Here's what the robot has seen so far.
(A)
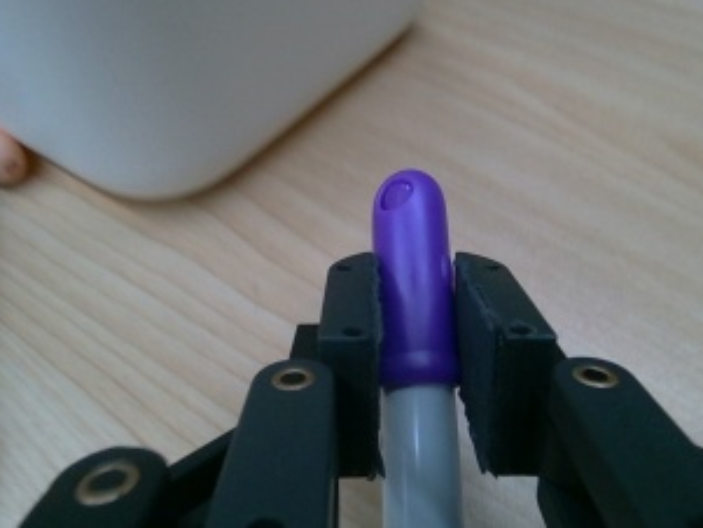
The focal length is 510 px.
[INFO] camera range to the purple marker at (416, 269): 9.5 centimetres.
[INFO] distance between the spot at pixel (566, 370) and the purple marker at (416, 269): 3.5 centimetres.
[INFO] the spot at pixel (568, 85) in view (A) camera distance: 19.9 centimetres.
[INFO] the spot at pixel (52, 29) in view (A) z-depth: 11.2 centimetres.
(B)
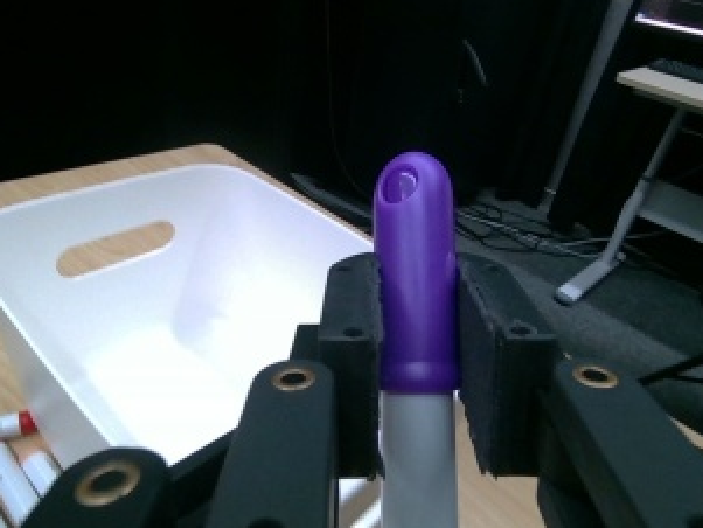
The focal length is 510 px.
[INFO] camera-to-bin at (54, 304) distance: 34.0 centimetres.
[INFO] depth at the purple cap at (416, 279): 9.6 centimetres.
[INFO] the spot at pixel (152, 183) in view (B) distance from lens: 35.4 centimetres.
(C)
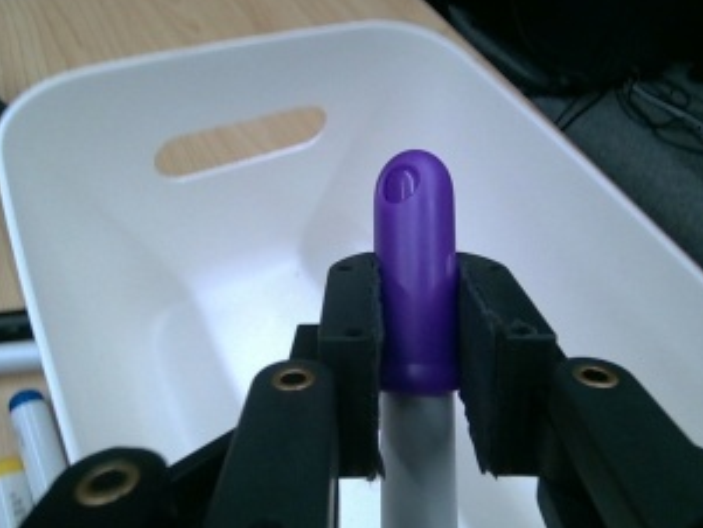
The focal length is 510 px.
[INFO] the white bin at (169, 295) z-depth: 27.6 centimetres.
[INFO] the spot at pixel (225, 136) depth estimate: 37.9 centimetres.
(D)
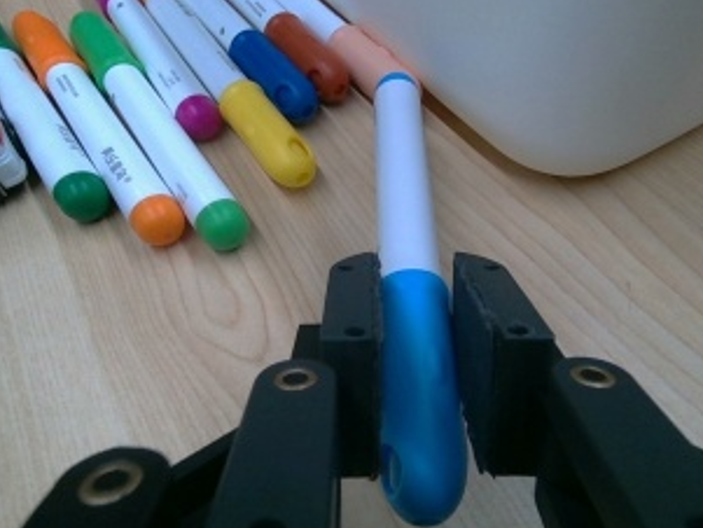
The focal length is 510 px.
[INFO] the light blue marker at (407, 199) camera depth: 13.1 centimetres.
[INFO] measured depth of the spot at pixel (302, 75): 18.5 centimetres.
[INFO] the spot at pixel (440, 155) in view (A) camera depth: 17.7 centimetres.
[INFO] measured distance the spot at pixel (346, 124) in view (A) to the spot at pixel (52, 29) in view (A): 9.9 centimetres.
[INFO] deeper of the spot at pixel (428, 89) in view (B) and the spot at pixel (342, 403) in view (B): The spot at pixel (428, 89) in view (B).
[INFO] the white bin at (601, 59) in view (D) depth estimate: 12.8 centimetres.
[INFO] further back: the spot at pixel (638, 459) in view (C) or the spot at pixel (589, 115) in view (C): The spot at pixel (589, 115) in view (C).
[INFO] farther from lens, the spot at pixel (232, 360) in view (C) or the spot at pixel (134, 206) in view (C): The spot at pixel (232, 360) in view (C).
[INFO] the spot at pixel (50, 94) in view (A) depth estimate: 12.9 centimetres.
